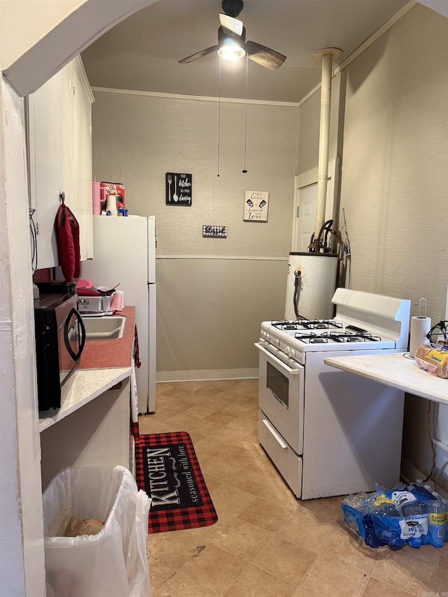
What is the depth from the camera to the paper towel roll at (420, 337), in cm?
200.2
